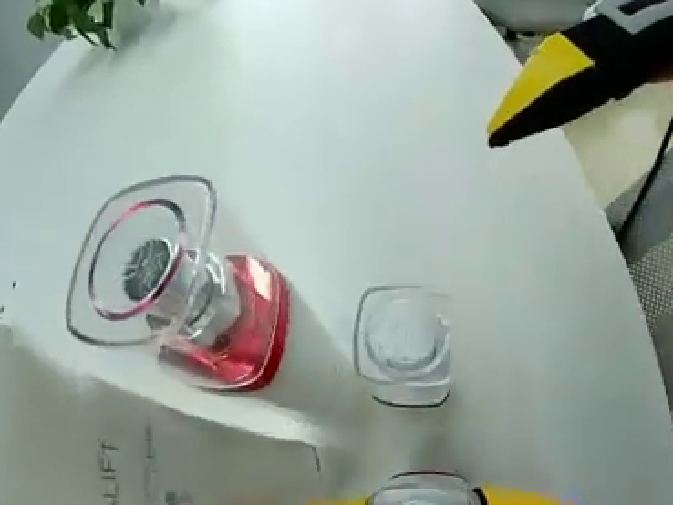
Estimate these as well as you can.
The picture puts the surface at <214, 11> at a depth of 57.6 cm.
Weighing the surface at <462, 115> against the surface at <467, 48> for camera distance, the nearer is the surface at <462, 115>.
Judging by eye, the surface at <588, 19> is 10.1 cm from the camera.
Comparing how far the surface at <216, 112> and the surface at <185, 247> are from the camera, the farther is the surface at <216, 112>.
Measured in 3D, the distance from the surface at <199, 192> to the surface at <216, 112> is 34.7 cm.
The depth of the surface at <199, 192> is 7.9 cm.
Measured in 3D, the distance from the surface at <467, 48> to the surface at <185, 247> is 39.9 cm.
